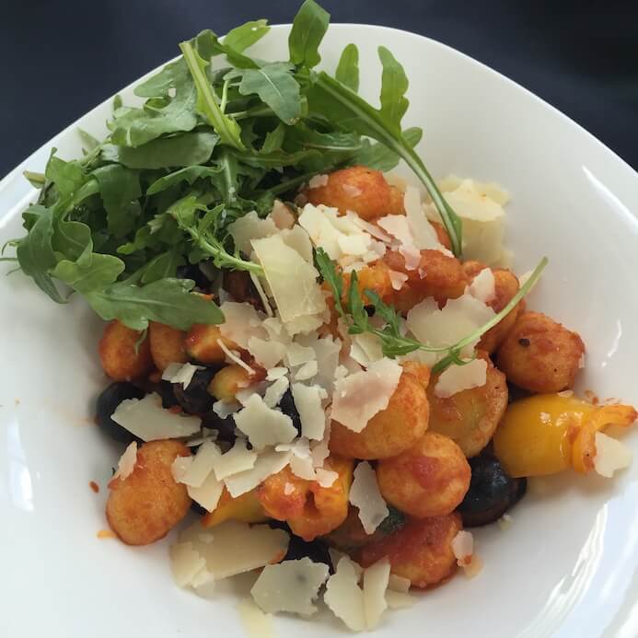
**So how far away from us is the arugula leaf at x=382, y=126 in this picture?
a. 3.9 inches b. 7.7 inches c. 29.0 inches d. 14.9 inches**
d

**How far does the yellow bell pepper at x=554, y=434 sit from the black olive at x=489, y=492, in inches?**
1.0 inches

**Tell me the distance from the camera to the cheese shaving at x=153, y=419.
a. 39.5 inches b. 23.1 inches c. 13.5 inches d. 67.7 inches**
c

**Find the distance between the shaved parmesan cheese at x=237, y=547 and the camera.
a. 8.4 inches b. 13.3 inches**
b

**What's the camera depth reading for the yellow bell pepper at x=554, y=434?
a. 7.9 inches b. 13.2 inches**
b

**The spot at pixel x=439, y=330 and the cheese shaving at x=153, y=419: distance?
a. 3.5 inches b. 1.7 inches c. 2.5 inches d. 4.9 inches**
a

